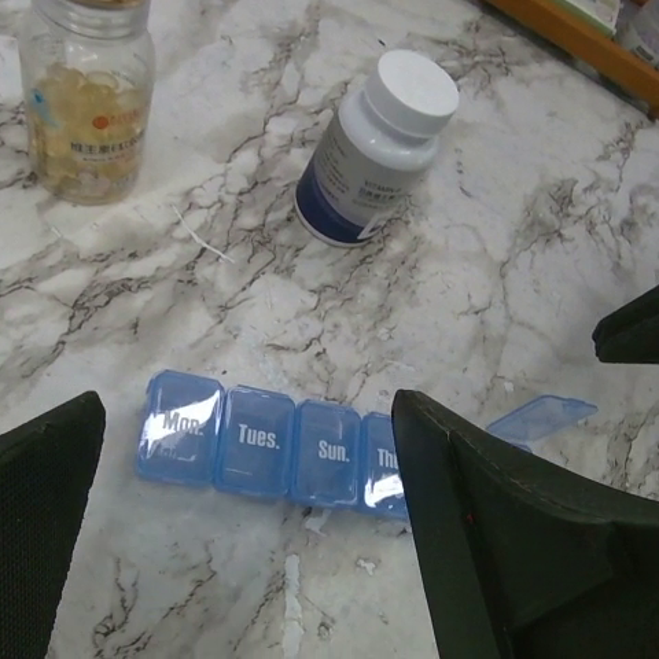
Query: Is the white cap's width bigger than 0.07m? Reply YES or NO.
Result: NO
Query: Please estimate the real-world length of the bottle @ (376, 144), taking its longest visible dimension.
Result: 0.093m
Query: Quick one: is the bottle @ (376, 144) under 0.071m wide? Reply YES or NO.
Result: YES
